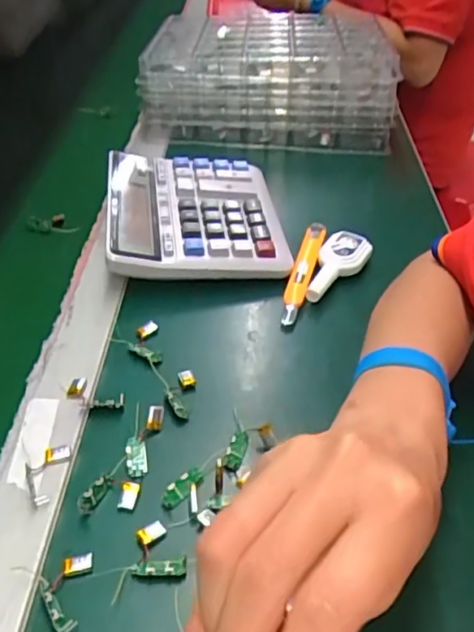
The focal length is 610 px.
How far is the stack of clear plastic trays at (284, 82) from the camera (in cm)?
79.1
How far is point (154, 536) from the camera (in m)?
0.33
